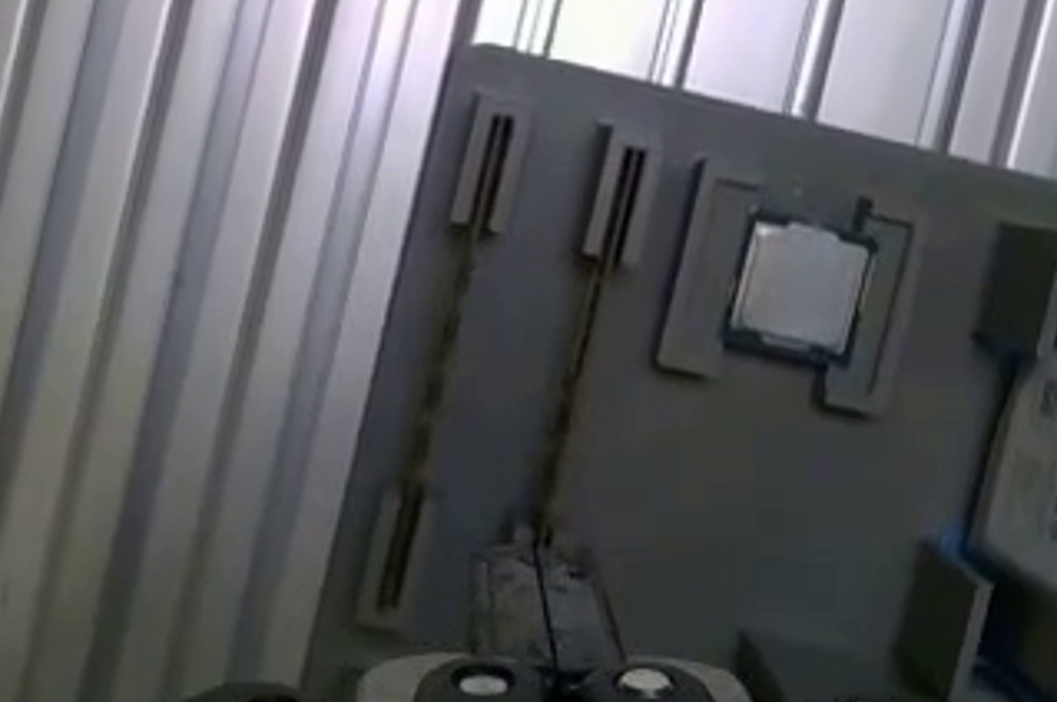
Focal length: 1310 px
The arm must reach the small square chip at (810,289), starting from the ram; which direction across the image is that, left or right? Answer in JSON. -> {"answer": "right"}
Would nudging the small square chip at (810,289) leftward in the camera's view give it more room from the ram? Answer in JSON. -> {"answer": "no"}
